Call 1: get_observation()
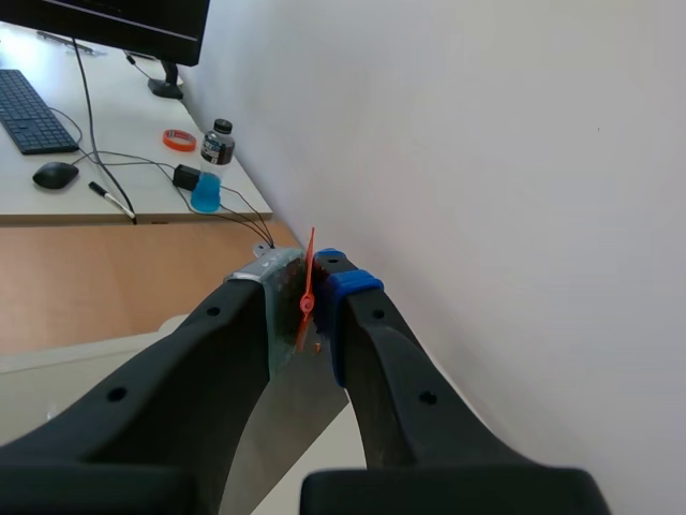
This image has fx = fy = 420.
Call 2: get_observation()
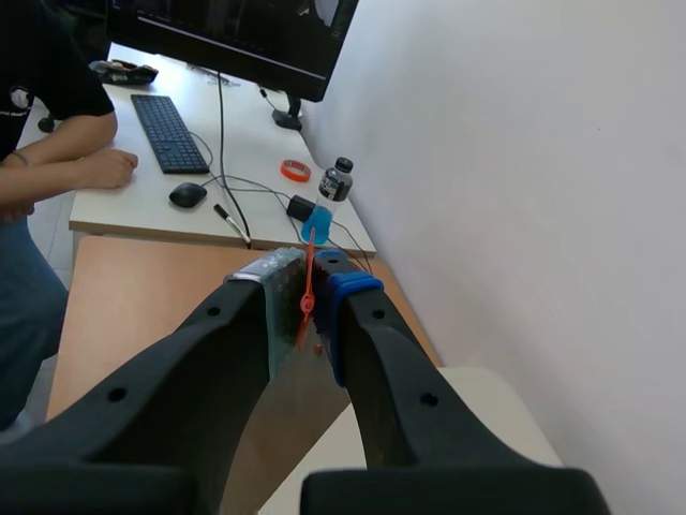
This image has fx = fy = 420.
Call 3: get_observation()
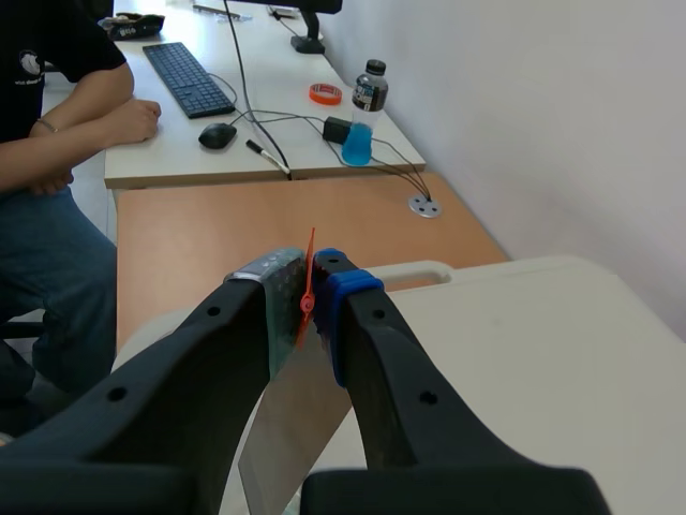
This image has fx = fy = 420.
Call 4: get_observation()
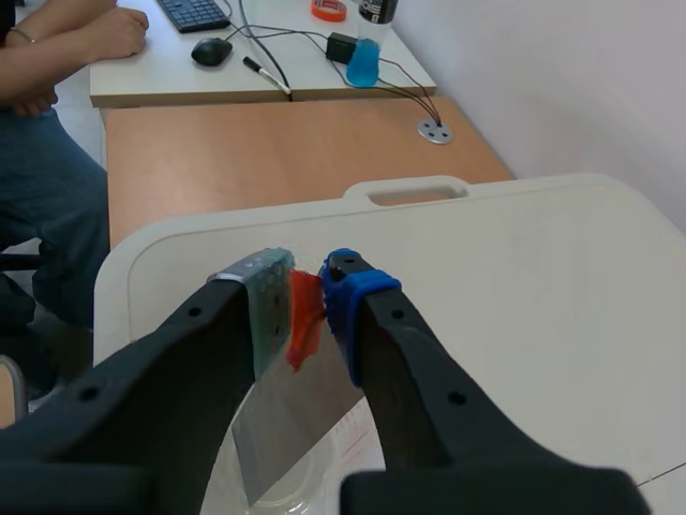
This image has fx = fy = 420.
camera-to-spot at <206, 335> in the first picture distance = 8 centimeters.
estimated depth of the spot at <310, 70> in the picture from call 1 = 97 centimeters.
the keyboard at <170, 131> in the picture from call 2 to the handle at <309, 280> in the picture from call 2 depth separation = 100 centimeters.
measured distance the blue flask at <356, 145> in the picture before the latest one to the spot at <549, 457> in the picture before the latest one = 73 centimeters.
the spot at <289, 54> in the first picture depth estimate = 102 centimeters.
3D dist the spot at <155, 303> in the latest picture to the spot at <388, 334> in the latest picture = 24 centimeters.
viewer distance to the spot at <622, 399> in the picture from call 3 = 38 centimeters.
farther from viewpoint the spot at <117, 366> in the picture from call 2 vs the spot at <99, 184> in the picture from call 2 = The spot at <99, 184> in the picture from call 2.
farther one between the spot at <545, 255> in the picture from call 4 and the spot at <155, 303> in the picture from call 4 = The spot at <545, 255> in the picture from call 4.
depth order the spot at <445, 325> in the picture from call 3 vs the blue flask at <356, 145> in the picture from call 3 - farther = The blue flask at <356, 145> in the picture from call 3.
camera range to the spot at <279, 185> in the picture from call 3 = 86 centimeters.
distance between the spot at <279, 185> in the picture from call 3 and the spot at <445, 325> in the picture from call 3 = 56 centimeters.
